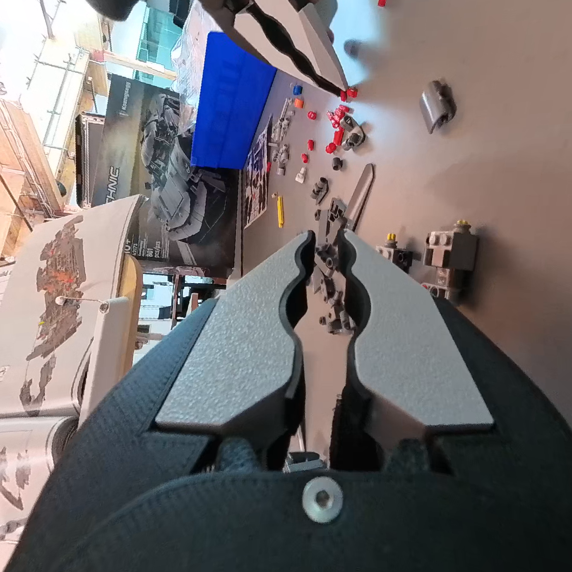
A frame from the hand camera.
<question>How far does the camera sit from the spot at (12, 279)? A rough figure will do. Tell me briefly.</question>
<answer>Roughly 48 cm.</answer>
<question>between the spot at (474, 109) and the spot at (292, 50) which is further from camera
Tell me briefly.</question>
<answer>Probably the spot at (292, 50).</answer>
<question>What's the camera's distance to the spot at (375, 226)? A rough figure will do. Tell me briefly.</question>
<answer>It's 21 cm away.</answer>
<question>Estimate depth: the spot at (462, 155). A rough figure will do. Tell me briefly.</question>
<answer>About 15 cm.</answer>
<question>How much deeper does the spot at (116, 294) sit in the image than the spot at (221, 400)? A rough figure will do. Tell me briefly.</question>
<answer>32 cm behind.</answer>
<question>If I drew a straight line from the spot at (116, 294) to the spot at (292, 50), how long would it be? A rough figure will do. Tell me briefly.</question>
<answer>They're about 30 cm apart.</answer>
